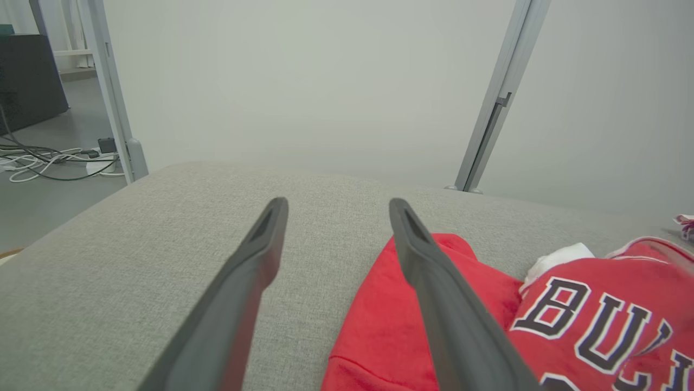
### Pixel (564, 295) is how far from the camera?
Around 19 centimetres.

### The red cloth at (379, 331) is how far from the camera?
Around 18 centimetres.

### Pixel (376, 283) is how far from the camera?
Around 22 centimetres.

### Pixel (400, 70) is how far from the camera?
Around 62 centimetres.

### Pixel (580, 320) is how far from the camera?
Around 17 centimetres.

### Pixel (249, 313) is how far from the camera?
Around 7 centimetres.

